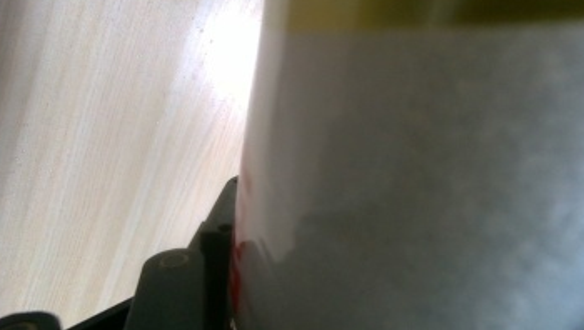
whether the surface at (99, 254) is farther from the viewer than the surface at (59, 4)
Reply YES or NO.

YES

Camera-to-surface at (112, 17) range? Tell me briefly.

Roughly 17.0 cm from the viewpoint.

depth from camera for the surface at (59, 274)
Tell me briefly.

Around 20.3 cm.

